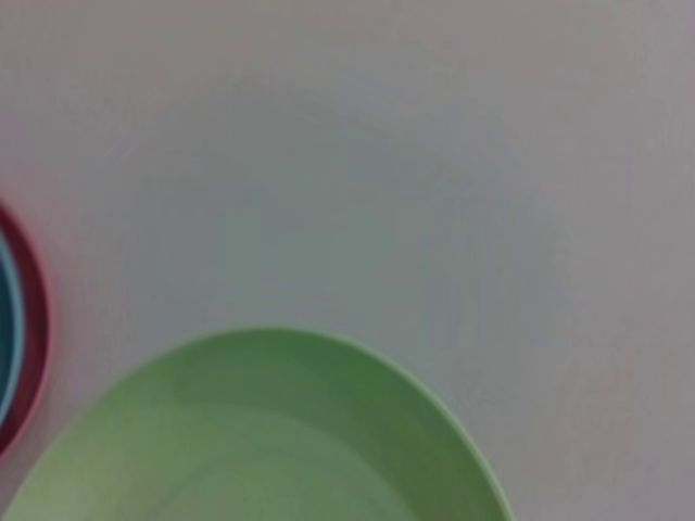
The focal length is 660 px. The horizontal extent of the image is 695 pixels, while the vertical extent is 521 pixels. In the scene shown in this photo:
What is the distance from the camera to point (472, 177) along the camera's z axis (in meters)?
0.344

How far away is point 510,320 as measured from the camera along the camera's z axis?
0.344m

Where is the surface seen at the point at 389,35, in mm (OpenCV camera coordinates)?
(18, -120, 348)

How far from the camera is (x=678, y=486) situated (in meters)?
0.338

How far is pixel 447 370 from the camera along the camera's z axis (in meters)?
0.349

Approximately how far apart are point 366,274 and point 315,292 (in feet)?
0.098

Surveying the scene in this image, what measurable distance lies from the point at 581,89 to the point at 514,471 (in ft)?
0.655

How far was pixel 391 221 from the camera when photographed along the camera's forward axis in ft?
1.151

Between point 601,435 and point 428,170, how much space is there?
16.3 cm

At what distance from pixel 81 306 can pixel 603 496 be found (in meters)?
0.300

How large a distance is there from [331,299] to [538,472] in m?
0.141

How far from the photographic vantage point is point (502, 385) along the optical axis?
1.135 ft

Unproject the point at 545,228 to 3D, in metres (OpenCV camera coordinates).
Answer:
(0.098, -0.017, 0.340)

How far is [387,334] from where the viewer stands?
35.3 centimetres

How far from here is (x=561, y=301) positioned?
340 millimetres

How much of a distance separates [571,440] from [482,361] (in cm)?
6.0

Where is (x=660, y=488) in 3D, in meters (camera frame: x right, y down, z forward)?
(0.156, 0.116, 0.339)

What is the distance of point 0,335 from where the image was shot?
0.331 m
